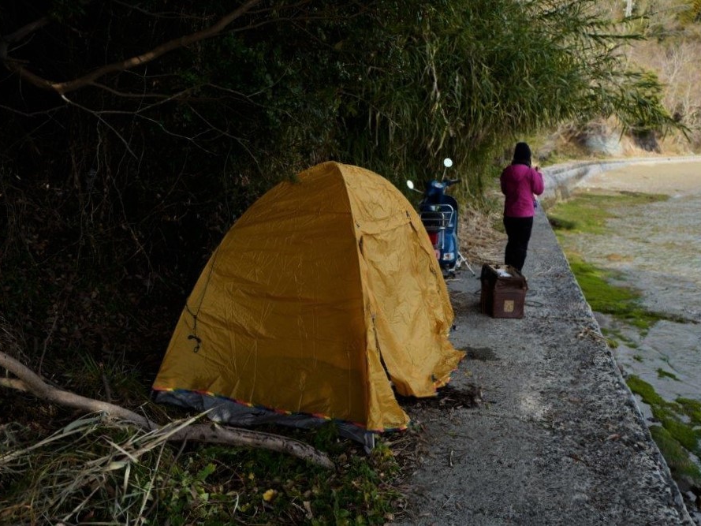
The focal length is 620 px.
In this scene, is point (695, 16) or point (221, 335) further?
point (695, 16)

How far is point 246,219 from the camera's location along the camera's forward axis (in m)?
4.28

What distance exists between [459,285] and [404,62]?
2.52m

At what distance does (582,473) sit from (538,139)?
13.7 metres

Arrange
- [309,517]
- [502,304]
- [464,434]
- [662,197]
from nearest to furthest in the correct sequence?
[309,517]
[464,434]
[502,304]
[662,197]

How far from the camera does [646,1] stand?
31237mm

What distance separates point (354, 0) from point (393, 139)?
2.92m

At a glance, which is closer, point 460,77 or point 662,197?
point 460,77

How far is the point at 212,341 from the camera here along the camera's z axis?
4.08 metres

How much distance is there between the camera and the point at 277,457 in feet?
11.1

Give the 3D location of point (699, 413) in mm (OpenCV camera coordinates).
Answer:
(2970, 1283, 5285)

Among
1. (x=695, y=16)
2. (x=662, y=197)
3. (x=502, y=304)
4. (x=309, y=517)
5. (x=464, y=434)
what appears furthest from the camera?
(x=695, y=16)

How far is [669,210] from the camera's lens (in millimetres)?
16806

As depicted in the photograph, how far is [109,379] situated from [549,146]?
2494cm

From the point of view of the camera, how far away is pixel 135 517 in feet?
9.10

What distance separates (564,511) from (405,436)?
999 millimetres

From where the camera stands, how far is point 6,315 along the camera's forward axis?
4165 mm

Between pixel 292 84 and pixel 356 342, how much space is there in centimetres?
177

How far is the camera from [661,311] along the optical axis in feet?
25.9

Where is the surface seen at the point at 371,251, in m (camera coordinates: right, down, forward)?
(0.14, -0.07, 4.14)

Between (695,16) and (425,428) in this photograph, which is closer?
(425,428)

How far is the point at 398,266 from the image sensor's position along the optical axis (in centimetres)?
460

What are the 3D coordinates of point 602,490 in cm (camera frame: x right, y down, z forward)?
(131, 118, 321)
